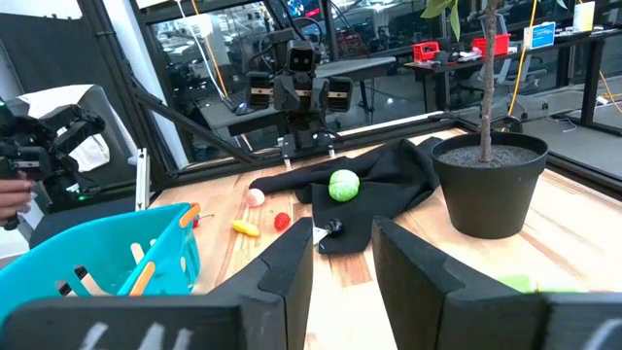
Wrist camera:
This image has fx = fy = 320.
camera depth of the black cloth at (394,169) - 53.8 cm
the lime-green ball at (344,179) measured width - 4.7 cm
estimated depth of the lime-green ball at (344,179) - 50.6 cm
